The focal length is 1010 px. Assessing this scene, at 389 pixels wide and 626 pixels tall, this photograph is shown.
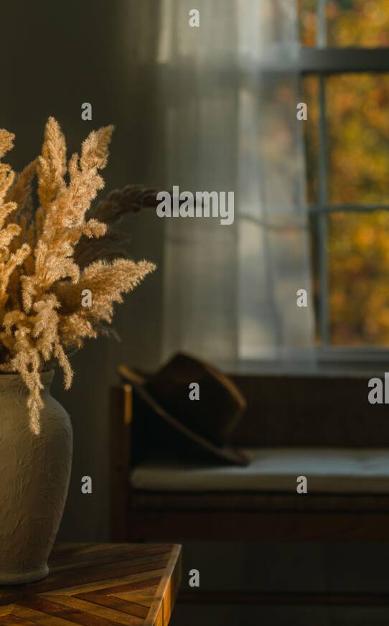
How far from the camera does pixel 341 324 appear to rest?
5162 mm

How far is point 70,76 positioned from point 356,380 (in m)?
1.45

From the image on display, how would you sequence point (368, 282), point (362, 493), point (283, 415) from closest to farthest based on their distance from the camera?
point (362, 493), point (283, 415), point (368, 282)

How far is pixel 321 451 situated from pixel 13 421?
1.70 m

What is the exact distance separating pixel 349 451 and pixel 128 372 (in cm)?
74

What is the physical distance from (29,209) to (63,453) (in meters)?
0.52

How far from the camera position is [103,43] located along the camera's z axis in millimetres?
3528

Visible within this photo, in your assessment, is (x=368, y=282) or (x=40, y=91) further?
(x=368, y=282)

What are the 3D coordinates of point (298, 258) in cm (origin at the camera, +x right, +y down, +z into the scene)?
(36, -19, 348)

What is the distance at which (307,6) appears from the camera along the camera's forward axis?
3.61m

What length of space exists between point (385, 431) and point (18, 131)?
1643mm

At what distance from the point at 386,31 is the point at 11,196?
3.08m

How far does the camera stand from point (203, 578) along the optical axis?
11.3 ft

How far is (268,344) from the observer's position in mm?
3490

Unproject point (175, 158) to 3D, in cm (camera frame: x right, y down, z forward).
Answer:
(-7, -53, 345)

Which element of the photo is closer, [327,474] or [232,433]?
[327,474]

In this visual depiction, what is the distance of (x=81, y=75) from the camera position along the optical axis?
3.54 metres

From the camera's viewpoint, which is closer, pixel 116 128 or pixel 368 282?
pixel 116 128

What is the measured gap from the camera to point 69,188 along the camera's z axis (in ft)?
5.63

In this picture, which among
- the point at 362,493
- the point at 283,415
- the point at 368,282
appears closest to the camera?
the point at 362,493

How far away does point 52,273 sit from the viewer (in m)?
1.66

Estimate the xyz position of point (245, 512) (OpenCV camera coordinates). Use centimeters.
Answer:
(14, 55, 284)

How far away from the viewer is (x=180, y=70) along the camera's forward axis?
3.44 metres
